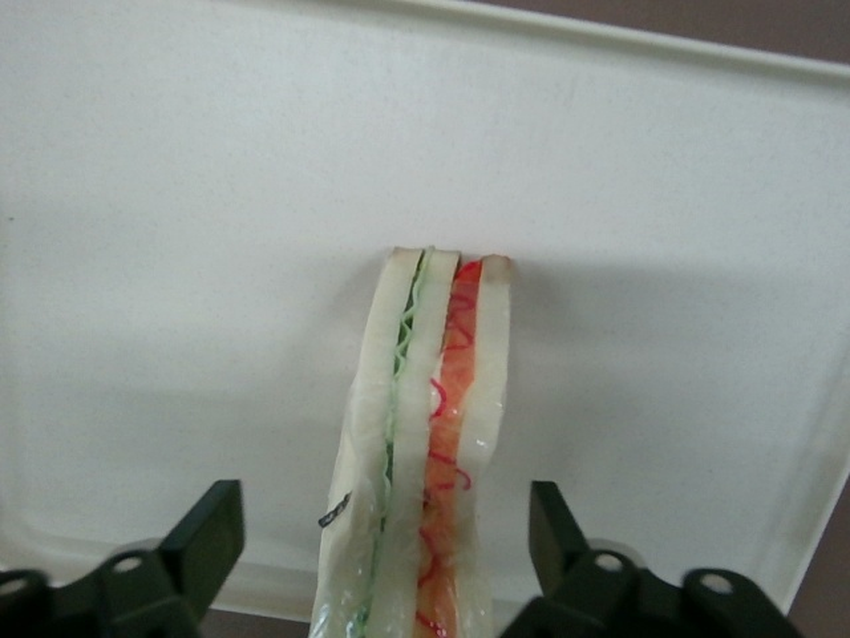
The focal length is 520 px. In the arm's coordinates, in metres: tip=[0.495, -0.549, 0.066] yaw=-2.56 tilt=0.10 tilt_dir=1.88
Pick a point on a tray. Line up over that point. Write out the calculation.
Tray: at (217, 165)
Going straight down, the gripper lands at: (390, 491)
Offset right in the picture: about -0.069 m
Offset up in the picture: about 0.102 m
Picture right, in the arm's axes = (cos(yaw), sin(yaw)) = (cos(-2.56), sin(-2.56)) = (-0.836, -0.549)
Picture up, in the arm's axes = (-sin(yaw), cos(yaw)) = (0.549, -0.836)
Move = offset right * picture right + offset up * picture up = -0.069 * (-0.836, -0.549) + 0.102 * (0.549, -0.836) = (0.114, -0.047) m
New position = tip + move = (0.495, -0.549) + (0.114, -0.047) = (0.609, -0.596) m
Length of the move = sqrt(0.114^2 + (-0.047)^2) = 0.123 m
Lined up before the move (within 0.02 m)? 0.123 >= 0.02, so no
